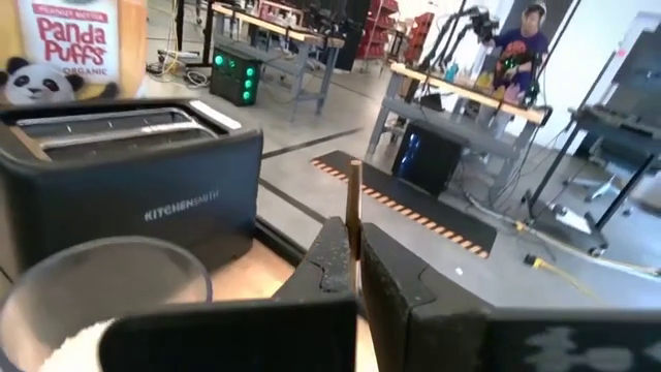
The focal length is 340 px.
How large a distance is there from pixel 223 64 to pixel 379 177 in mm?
1862

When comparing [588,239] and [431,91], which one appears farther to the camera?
[431,91]

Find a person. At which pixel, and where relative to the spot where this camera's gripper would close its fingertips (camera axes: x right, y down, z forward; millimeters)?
(522, 41), offset (1568, -1178, 2609)

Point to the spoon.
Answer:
(353,191)

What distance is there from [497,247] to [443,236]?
37.8 cm

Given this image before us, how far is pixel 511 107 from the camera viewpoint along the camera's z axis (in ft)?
7.631

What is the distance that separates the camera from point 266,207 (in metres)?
1.933

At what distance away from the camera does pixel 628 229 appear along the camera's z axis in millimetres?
2952

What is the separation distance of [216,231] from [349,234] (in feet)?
0.926

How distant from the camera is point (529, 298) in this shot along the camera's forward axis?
181.6cm

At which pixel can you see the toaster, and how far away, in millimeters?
(134, 207), 259 millimeters

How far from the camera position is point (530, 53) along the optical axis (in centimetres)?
266.3

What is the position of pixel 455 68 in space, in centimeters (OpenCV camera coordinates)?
(110.9, -100.5, 291.8)

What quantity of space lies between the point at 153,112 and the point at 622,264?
315.0cm

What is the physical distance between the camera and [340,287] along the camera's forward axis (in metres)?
0.064

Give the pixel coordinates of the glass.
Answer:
(93, 300)

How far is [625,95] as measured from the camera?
223.1 centimetres

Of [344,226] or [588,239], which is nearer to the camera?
[344,226]

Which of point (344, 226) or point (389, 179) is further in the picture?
point (389, 179)

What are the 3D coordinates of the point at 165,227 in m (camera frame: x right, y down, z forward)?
(-0.141, 0.038, 0.289)

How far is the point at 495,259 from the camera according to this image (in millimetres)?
2047
